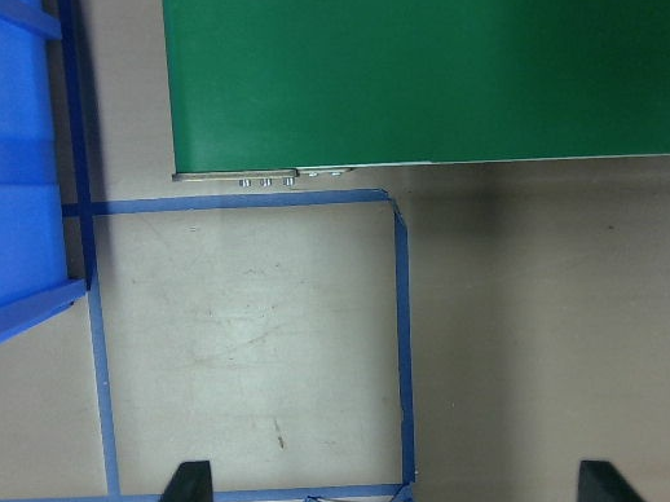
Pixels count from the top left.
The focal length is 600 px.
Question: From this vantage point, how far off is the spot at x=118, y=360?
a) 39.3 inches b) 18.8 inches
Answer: b)

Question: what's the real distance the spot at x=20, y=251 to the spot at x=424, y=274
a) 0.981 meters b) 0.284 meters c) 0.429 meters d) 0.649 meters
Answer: b)

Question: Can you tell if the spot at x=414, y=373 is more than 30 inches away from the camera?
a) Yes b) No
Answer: b)

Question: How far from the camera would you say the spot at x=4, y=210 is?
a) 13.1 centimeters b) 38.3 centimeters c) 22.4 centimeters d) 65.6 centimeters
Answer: b)

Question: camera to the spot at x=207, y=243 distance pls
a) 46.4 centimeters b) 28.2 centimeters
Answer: a)

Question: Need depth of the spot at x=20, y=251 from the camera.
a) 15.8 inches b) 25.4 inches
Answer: a)

